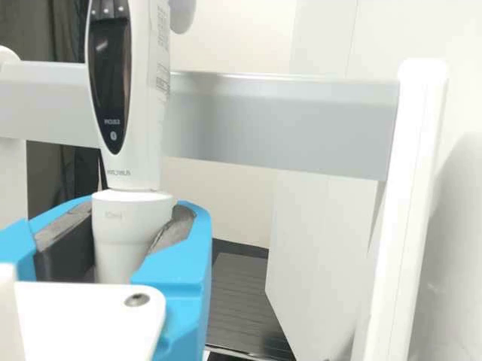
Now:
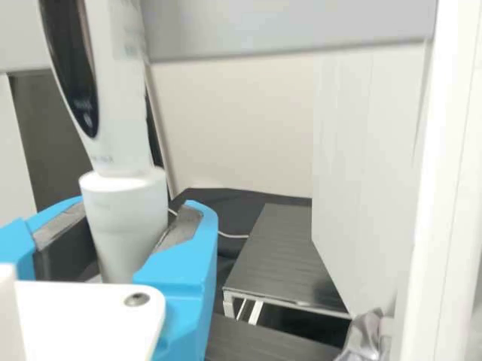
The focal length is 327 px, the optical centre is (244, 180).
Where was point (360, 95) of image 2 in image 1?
[321, 178]
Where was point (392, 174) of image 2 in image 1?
[344, 246]
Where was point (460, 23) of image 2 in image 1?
[401, 176]
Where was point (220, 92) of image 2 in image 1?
hidden
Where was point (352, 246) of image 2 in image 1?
[305, 302]
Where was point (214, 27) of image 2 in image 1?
[238, 142]
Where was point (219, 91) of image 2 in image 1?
hidden
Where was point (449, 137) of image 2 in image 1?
[391, 244]
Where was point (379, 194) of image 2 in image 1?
[332, 261]
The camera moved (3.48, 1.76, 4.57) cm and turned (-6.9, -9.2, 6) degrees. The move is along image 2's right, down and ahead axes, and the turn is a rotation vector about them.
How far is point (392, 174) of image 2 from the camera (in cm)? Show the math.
Match in image 1: (344, 246)
Lens distortion: small
Corrected for the turn = (344, 246) rotated by (6.9, 9.2, -6) degrees = (408, 195)
Parallax in y = 195 − 174 = 21 px
Pixels from centre = 195 − 180 = 15 px
Depth = (focal length × move down − pixels from centre × move ahead) ÷ parallax = (327 × 1.76 − 15 × 4.57) ÷ 21 = (575.52 − 68.55) ÷ 21 = 506.97 ÷ 21 = 24.1 cm
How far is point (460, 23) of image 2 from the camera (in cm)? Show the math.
Match in image 1: (401, 176)
Lens distortion: small
Corrected for the turn = (401, 176) rotated by (6.9, 9.2, -6) degrees = (471, 113)
Parallax in y = 113 − 23 = 90 px
Pixels from centre = 113 − 180 = -67 px
Depth = (focal length × move down − pixels from centre × move ahead) ÷ parallax = (327 × 1.76 − (-67) × 4.57) ÷ 90 = (575.52 − (-306.19)) ÷ 90 = 881.71 ÷ 90 = 9.8 cm
